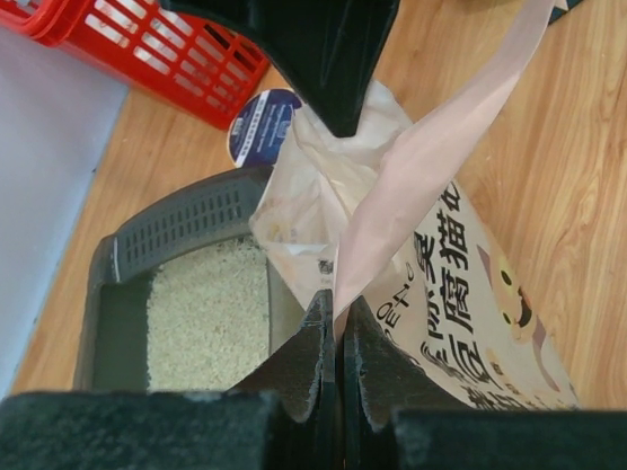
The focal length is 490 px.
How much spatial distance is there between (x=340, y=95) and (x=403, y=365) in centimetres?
17.8

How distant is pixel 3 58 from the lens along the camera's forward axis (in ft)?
2.083

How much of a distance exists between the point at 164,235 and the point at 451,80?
31.9cm

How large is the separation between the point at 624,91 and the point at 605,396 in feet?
0.789

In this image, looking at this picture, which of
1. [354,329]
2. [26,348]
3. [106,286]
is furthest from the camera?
[26,348]

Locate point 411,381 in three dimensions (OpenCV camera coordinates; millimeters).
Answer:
(17, 25, 82)

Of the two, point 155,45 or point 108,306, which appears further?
point 108,306

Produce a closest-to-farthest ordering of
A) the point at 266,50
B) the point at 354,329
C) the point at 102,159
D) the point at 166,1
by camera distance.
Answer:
the point at 354,329 → the point at 166,1 → the point at 266,50 → the point at 102,159

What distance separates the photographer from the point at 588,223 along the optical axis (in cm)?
36.3

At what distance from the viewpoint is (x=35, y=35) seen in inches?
15.41

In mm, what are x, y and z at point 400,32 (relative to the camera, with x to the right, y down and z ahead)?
(93, -215, 515)

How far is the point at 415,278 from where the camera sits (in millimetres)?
187

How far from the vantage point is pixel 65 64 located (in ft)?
2.278

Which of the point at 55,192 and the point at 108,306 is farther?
the point at 55,192

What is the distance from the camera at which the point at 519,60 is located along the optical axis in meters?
0.121

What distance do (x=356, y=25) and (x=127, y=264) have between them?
1.227 ft

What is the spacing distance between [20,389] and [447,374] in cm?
65.6

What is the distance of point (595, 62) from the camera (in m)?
0.399

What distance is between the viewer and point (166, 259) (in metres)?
0.486

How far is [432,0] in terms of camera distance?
505 mm

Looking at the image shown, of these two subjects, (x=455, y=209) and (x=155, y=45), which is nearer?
(x=455, y=209)

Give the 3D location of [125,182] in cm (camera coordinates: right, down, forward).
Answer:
(-25.1, -7.1, 67.4)

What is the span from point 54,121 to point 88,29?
32.5 centimetres
